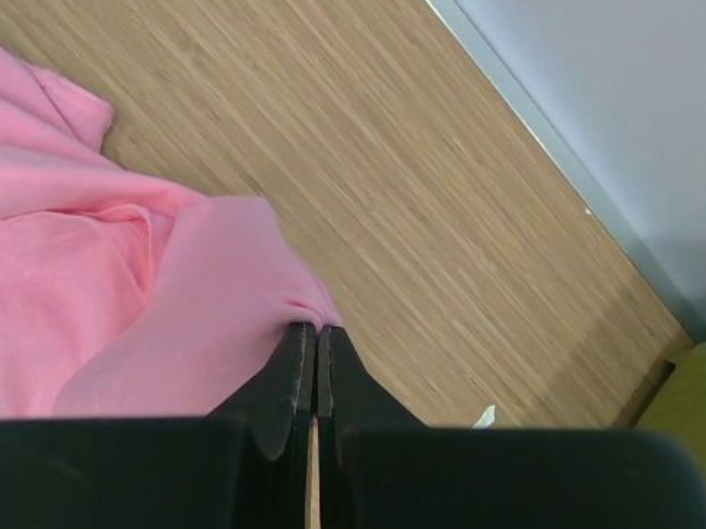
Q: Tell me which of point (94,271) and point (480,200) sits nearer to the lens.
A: point (94,271)
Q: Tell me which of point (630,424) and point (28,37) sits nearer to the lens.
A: point (28,37)
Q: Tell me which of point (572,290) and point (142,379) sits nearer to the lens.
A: point (142,379)
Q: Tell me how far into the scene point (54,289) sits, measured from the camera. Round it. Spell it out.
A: twenty-seven centimetres
